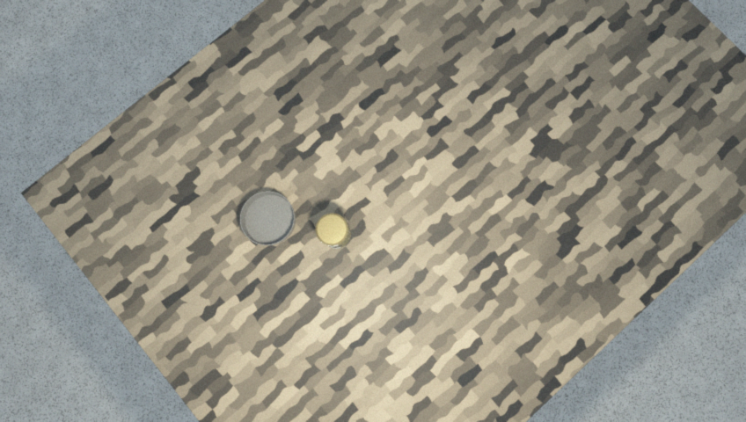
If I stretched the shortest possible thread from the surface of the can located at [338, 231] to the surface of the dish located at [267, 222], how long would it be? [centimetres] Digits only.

6.0

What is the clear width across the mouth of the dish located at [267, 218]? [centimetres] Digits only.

11.7

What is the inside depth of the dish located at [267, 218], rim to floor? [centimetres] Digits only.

3.0

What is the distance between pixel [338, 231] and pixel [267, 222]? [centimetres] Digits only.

20.5

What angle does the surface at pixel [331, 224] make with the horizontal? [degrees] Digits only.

0

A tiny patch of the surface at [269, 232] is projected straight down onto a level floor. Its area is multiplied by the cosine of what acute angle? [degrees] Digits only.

0

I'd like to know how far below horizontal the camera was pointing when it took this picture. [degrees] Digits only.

82

